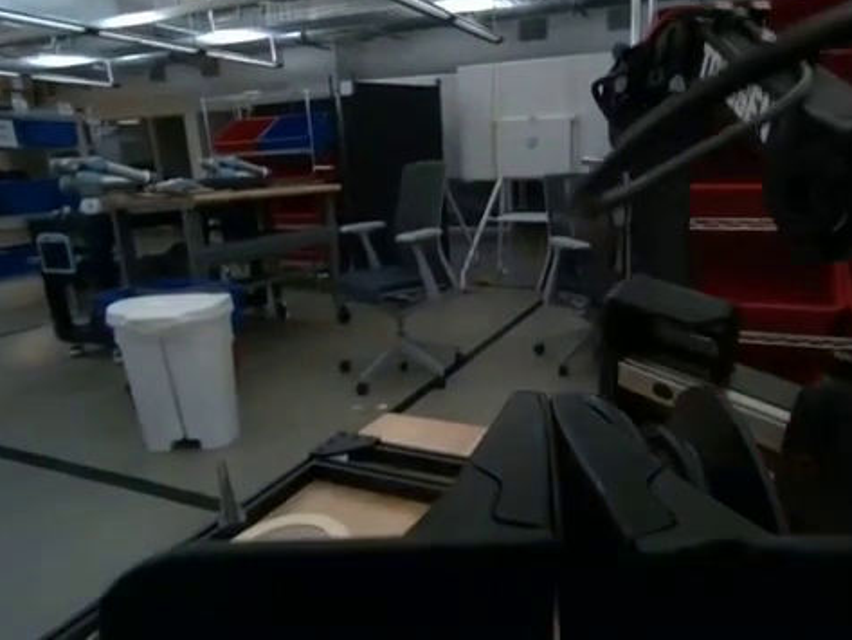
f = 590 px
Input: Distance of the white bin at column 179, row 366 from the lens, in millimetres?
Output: 2278 mm
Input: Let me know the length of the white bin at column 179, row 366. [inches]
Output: 24.0 in
